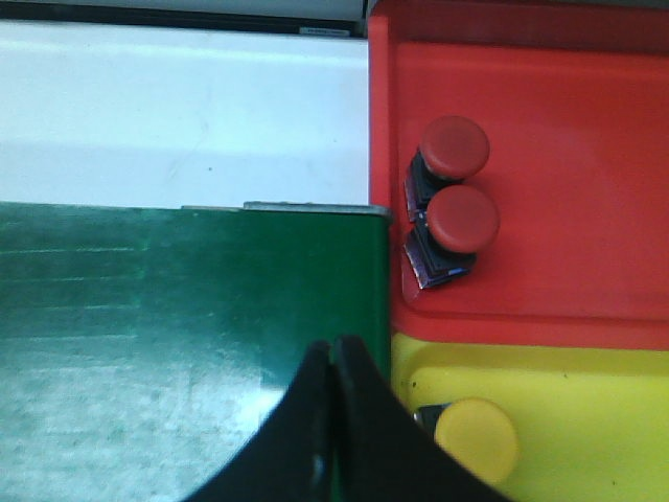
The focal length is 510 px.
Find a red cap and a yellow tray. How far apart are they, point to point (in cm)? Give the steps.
Red cap: pixel (454, 146), depth ~ 28.2 cm
Yellow tray: pixel (586, 410), depth ~ 30.8 cm
Offset in the image plane ~ 17.4 cm
Depth offset = 30.8 - 28.2 = 2.6 cm
Distance = sqrt(offset in the image plane**2 + depth offset**2) = sqrt(17.4**2 + 2.6**2) = 17.6 cm
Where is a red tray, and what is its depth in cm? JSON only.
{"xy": [562, 84], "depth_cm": 39.0}
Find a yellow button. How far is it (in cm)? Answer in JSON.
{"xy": [475, 429], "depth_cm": 23.1}
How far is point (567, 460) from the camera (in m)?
0.30
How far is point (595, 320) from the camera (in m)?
0.31
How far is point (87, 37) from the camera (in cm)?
38.9
